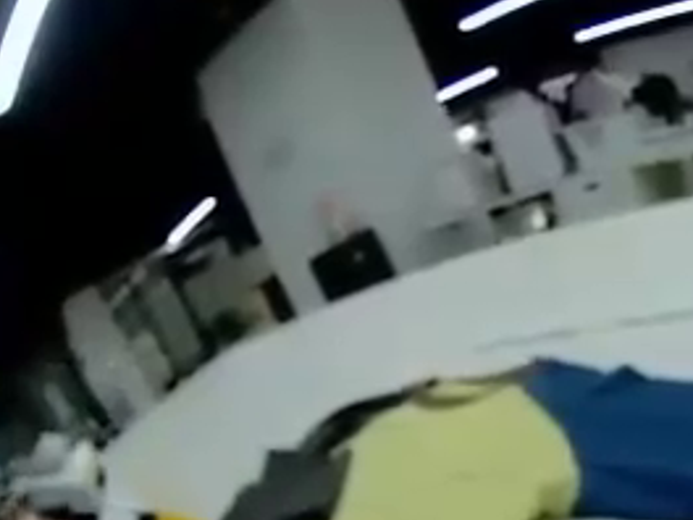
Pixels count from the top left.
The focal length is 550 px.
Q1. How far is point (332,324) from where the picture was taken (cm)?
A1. about 130.4 centimeters

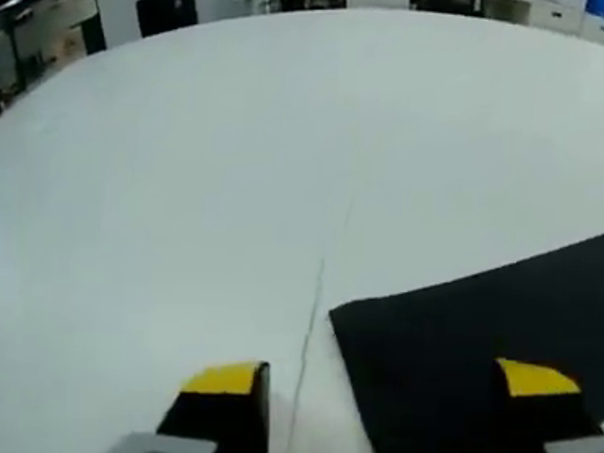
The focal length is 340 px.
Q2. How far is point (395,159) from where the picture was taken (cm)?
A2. about 25.1 centimeters

